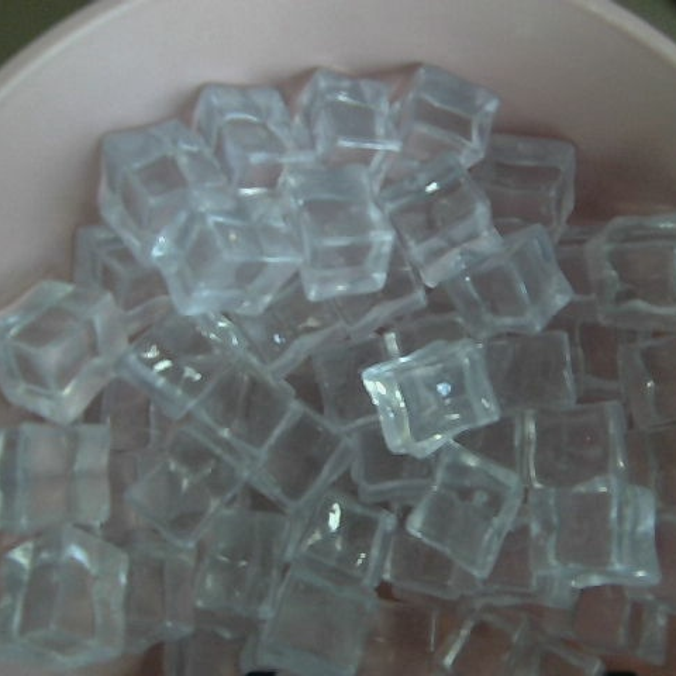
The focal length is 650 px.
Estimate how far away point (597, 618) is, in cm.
16.7
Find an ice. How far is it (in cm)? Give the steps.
Location: (49, 348)
Opposite edges: (22, 295), (92, 397)
Size in pixels = √((92 - 22)² + (397 - 295)²) = 124 px
Real size ≈ 2.8 cm
Depth = focal length · real size / size in pixels = 650 · 2.8 / 124 = 14.7 cm
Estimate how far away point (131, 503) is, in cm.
15.8
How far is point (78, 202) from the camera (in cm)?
15.0
